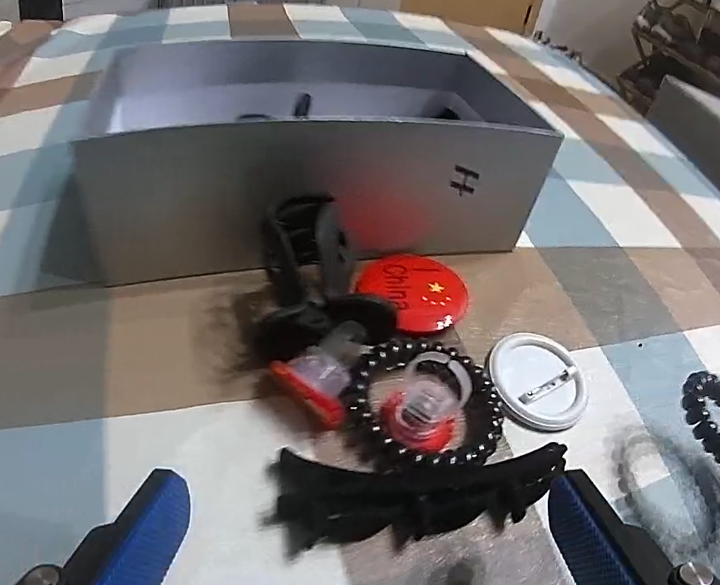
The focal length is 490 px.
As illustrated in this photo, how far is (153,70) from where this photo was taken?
0.668 feet

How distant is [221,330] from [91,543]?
0.325 feet

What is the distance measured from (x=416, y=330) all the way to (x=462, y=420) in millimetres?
36

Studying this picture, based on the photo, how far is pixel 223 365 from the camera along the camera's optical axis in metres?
0.157

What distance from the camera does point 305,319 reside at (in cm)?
14.1

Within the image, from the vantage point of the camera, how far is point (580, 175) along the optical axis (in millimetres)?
301

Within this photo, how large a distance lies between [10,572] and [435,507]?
12.5 cm

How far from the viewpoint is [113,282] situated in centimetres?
17.3

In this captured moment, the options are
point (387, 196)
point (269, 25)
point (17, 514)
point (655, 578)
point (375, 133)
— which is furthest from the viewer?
point (269, 25)

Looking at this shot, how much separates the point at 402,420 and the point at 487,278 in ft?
0.298

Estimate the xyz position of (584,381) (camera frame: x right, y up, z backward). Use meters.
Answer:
(0.086, -0.032, -0.172)

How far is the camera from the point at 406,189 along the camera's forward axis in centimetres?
18.1

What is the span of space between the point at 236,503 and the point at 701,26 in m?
1.770

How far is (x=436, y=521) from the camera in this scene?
12.6cm

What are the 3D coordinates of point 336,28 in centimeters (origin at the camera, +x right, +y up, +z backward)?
(-2.5, 26.8, -44.5)

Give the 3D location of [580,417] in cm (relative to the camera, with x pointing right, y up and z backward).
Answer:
(8.1, -4.4, -16.3)

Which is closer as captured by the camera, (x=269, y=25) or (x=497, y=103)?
(x=497, y=103)

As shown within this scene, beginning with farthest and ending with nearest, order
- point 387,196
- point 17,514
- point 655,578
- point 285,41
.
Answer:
point 285,41
point 387,196
point 17,514
point 655,578

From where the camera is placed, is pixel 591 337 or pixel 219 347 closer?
pixel 219 347

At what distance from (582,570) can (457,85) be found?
0.240 m

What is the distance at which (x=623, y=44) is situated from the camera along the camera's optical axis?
5.638 feet

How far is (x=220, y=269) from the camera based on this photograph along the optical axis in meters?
0.185

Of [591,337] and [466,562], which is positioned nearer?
[466,562]
